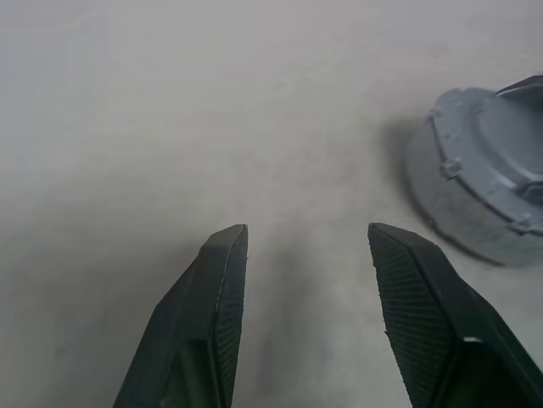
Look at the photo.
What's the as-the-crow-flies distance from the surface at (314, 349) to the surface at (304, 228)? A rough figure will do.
Somewhere around 5 centimeters.
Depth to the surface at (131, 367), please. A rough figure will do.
Approximately 6 centimeters.
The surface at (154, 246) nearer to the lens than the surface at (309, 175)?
yes
